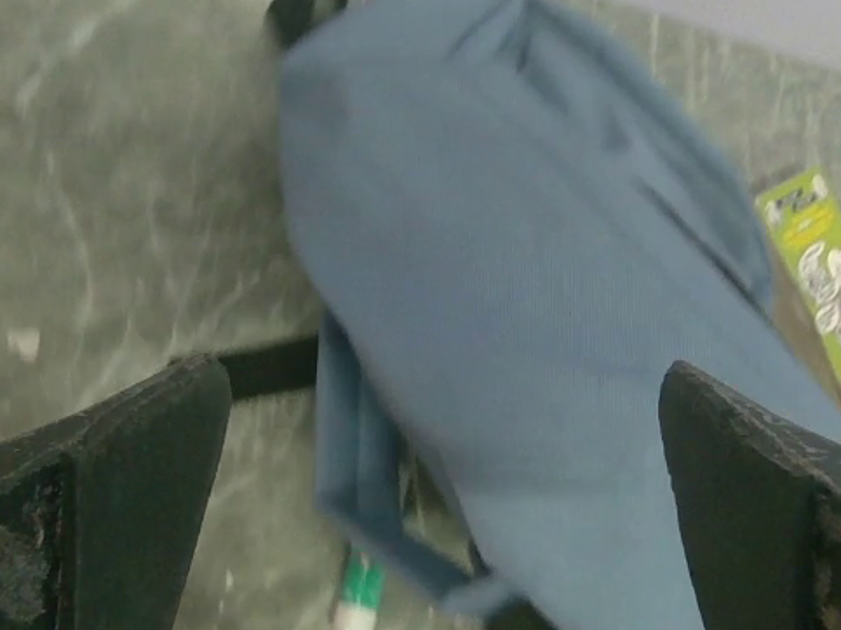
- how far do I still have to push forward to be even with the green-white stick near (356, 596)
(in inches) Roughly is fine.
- 1 in
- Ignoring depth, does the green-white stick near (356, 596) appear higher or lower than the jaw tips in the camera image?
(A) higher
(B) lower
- B
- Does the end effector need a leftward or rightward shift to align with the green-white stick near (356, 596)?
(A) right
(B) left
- B
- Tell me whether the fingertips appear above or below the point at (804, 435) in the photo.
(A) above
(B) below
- A
